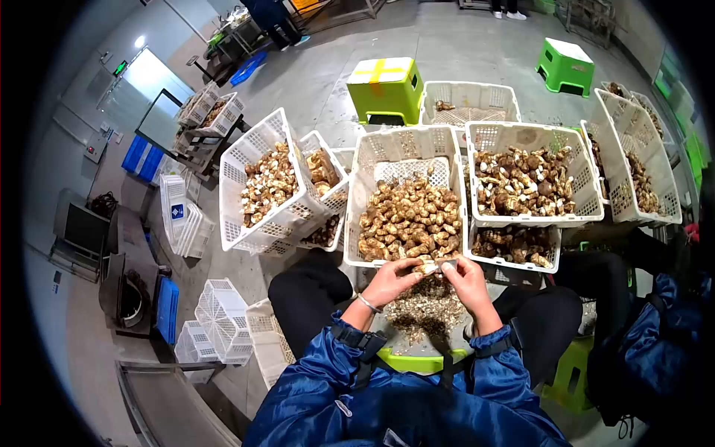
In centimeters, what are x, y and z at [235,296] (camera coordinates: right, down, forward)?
(-82.1, 46.3, 116.5)

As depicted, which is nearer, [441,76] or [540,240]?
[540,240]

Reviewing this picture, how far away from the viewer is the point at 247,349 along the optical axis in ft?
3.366

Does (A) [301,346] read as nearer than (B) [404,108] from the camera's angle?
Yes

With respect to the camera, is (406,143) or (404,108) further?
(404,108)

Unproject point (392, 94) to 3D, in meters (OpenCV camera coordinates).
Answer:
(0.111, -0.639, 1.021)

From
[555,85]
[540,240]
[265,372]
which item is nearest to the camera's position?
[540,240]

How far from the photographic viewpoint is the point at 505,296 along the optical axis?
26.90 inches

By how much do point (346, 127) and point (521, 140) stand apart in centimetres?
103.6

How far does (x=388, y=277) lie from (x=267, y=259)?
0.990m

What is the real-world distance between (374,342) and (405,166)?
696 millimetres

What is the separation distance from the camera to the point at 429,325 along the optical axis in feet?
2.639

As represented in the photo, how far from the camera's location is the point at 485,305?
35.2cm

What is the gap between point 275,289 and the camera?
49.0cm

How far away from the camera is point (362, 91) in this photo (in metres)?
1.073

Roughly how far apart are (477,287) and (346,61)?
7.369 feet

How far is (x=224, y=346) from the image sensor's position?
94.8 cm

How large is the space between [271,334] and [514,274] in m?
1.145

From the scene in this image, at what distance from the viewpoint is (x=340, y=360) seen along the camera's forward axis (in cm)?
37.4

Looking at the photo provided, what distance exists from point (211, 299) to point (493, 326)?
56.03 inches

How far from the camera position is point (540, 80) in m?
1.058

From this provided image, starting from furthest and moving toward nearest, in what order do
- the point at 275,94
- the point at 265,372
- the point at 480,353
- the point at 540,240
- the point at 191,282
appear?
the point at 275,94 → the point at 191,282 → the point at 265,372 → the point at 540,240 → the point at 480,353

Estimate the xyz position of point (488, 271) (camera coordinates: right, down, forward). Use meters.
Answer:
(0.473, 0.202, 0.803)
